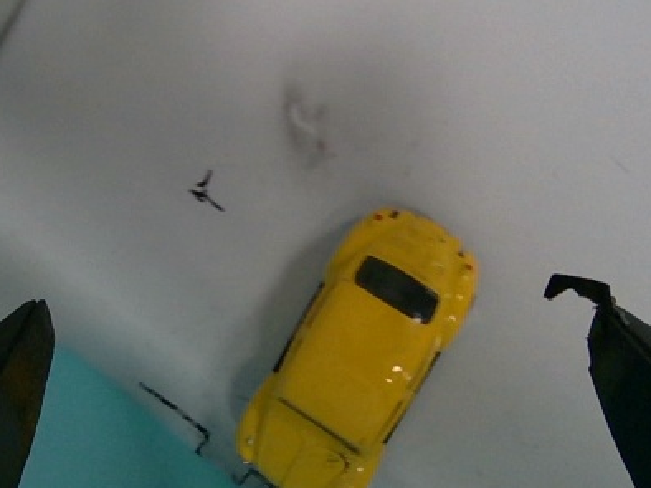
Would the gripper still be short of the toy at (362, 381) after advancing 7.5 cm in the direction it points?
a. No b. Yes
a
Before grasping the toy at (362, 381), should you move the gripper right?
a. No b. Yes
b
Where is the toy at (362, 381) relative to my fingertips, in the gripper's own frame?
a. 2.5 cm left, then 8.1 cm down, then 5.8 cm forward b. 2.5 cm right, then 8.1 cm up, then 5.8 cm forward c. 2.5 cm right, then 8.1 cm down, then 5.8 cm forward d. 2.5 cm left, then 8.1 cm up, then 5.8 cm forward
c
